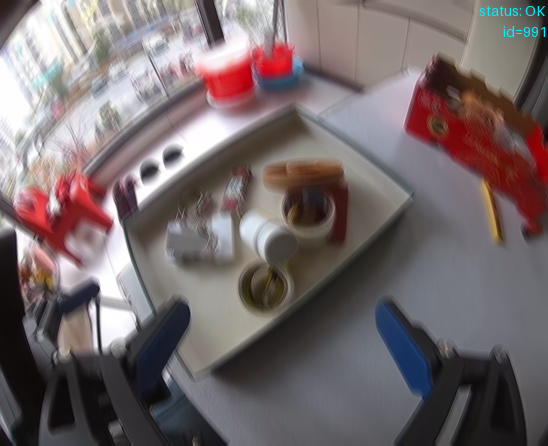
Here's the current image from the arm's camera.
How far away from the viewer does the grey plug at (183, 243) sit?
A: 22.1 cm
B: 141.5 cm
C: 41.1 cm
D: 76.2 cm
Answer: A
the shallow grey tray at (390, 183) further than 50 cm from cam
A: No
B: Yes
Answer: A
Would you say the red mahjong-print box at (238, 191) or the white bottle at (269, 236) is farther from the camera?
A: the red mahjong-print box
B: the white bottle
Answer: A
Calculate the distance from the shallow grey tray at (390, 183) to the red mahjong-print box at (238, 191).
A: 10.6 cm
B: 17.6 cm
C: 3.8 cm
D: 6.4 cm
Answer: B
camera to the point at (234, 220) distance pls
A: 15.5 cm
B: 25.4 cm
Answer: B
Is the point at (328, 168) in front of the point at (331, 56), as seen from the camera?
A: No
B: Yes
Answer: B
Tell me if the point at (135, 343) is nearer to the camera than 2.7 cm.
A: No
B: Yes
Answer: A
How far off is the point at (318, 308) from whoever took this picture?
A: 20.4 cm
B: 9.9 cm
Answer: A
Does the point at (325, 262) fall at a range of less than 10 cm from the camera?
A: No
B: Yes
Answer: A
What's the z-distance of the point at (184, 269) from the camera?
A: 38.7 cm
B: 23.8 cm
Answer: B
